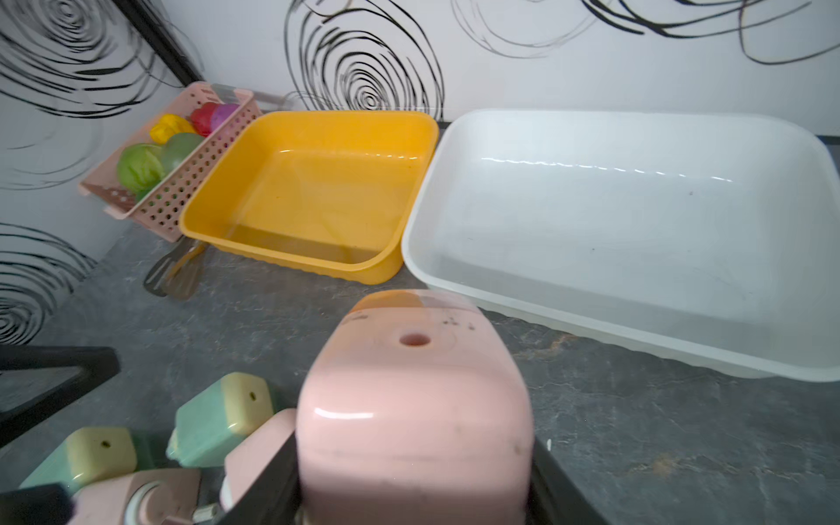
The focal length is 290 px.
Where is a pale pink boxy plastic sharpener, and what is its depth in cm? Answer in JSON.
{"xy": [415, 431], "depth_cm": 5.9}
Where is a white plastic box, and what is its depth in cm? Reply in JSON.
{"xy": [649, 232], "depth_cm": 32.5}
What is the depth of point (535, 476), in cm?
6.3
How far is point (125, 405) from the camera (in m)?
0.38
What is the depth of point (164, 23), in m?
0.60
